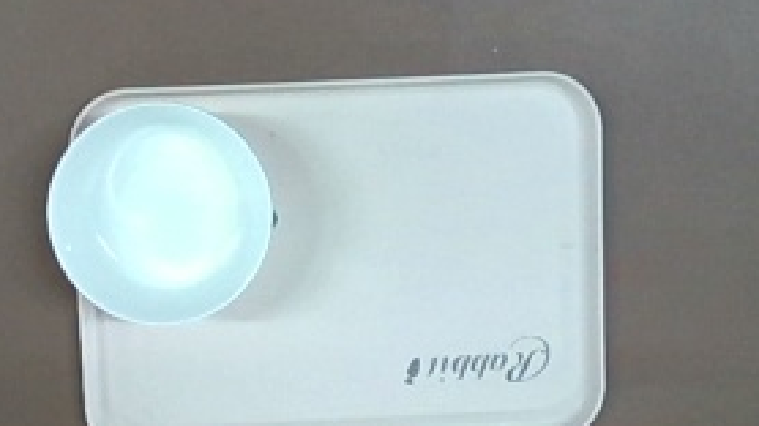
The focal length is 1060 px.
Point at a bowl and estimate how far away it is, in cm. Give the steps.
Position in the image: (156, 208)
Endpoints: (47, 214), (274, 214)
Apparent size = 274 - 47 = 227 px
Real size ~ 12.2 cm
Depth = focal length * real size / apparent size = 1060 * 12.2 / 227 = 57.0 cm
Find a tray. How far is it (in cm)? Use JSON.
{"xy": [419, 312], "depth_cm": 62.1}
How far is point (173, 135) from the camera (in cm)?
58.7
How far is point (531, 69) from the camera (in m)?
0.611
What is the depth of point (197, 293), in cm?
59.0
